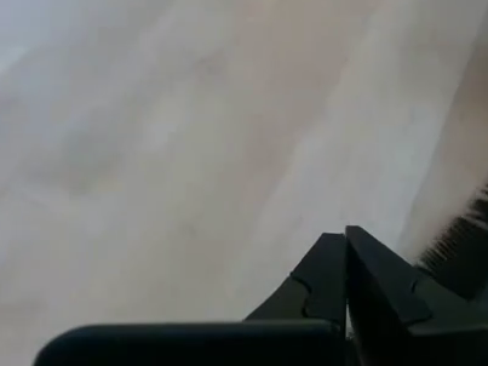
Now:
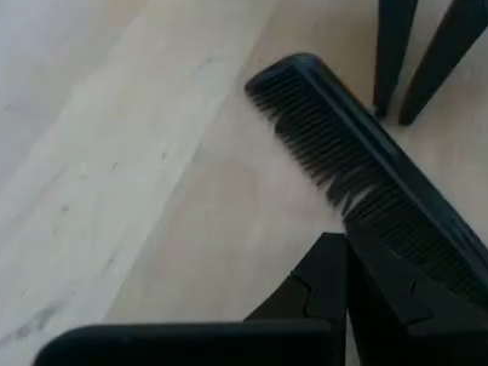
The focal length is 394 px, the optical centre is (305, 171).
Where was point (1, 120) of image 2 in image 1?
[249, 167]
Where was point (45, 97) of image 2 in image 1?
[282, 148]
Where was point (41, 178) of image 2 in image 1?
[290, 223]
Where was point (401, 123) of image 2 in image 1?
moved
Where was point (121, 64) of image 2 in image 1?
[342, 119]
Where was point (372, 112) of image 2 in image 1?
moved
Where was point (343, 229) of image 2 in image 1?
on the gripper
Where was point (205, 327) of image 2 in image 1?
on the gripper
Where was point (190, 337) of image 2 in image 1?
on the gripper
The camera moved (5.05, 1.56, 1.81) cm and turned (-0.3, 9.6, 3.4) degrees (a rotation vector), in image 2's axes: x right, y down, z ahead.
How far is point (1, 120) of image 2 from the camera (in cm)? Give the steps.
Match in image 1: (249, 167)
Lens distortion: small
Without the rotation = (249, 167) rotated by (0.3, -9.6, -3.4) degrees = (179, 170)
Shift in x = 179 − 1 = 178 px
Pixels from centre = 179 − 305 = -126 px
Depth = (focal length × move right − pixels from centre × move ahead) ÷ shift = (394 × 5.05 − (-126) × 1.81) ÷ 178 = (1989.7 − (-228.06)) ÷ 178 = 2217.76 ÷ 178 = 12.5 cm
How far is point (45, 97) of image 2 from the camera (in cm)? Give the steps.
Match in image 1: (282, 148)
Lens distortion: small
Without the rotation = (282, 148) rotated by (0.3, -9.6, -3.4) degrees = (213, 149)
Shift in x = 213 − 45 = 168 px
Pixels from centre = 213 − 305 = -92 px
Depth = (focal length × move right − pixels from centre × move ahead) ÷ shift = (394 × 5.05 − (-92) × 1.81) ÷ 168 = (1989.7 − (-166.52)) ÷ 168 = 2156.22 ÷ 168 = 12.8 cm
